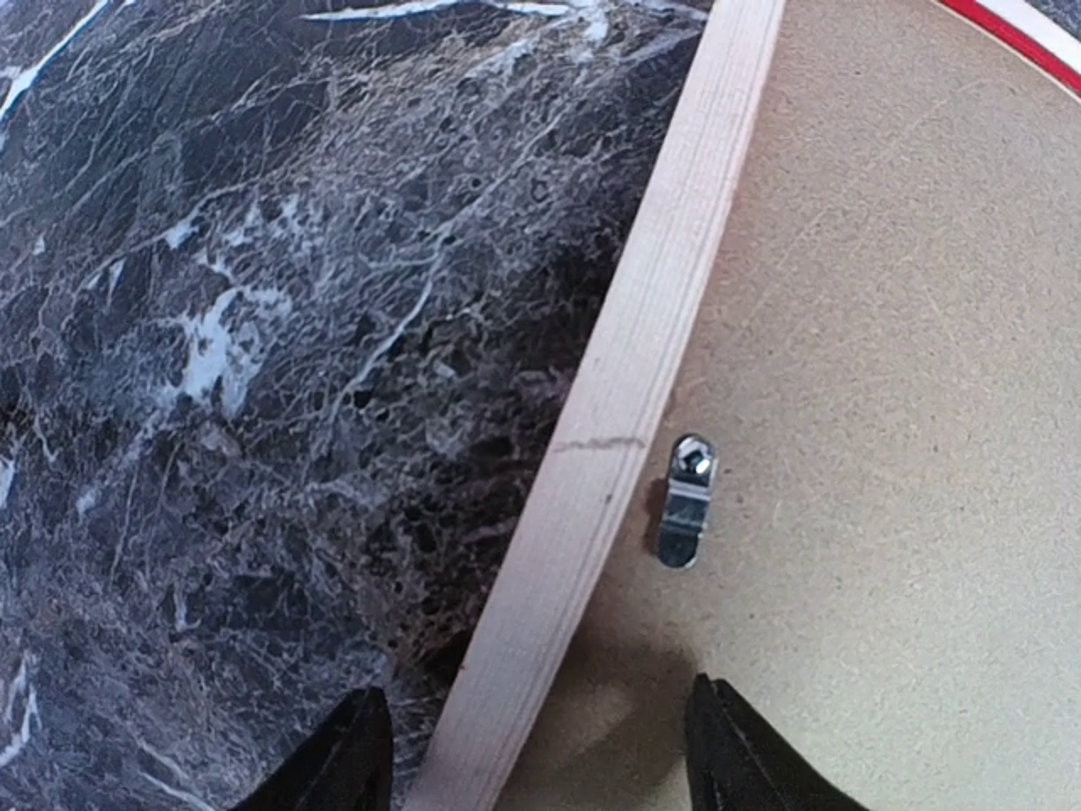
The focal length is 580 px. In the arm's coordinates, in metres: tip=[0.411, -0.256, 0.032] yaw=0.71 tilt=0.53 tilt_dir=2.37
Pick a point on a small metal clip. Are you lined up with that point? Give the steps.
Small metal clip: pixel (693, 465)
Where the gripper would land: (539, 714)
Error right in the picture ~ 0.028 m
Error up in the picture ~ 0.043 m
Picture right, in the arm's axes = (cos(yaw), sin(yaw)) = (cos(0.71), sin(0.71)) = (0.758, 0.652)
Picture up, in the arm's axes = (-sin(yaw), cos(yaw)) = (-0.652, 0.758)
Move = error right * picture right + error up * picture up = 0.028 * (0.758, 0.652) + 0.043 * (-0.652, 0.758) = (-0.007, 0.051) m
Goal = tip + move = (0.411, -0.256) + (-0.007, 0.051) = (0.404, -0.205) m
Length of the move = sqrt((-0.007)**2 + 0.051**2) = 0.051 m
Lined up (within 0.02 m)? 0.051 >= 0.02, so no
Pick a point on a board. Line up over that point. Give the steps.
Board: pixel (880, 379)
Where the gripper would land: (539, 714)
Error right in the picture ~ 0.067 m
Error up in the picture ~ 0.058 m
Picture right, in the arm's axes = (cos(yaw), sin(yaw)) = (cos(0.71), sin(0.71)) = (0.758, 0.652)
Picture up, in the arm's axes = (-sin(yaw), cos(yaw)) = (-0.652, 0.758)
Move = error right * picture right + error up * picture up = 0.067 * (0.758, 0.652) + 0.058 * (-0.652, 0.758) = (0.013, 0.088) m
Goal = tip + move = (0.411, -0.256) + (0.013, 0.088) = (0.424, -0.168) m
Length of the move = sqrt(0.013**2 + 0.088**2) = 0.089 m
Lined up before the move (within 0.02 m)? 0.089 >= 0.02, so no
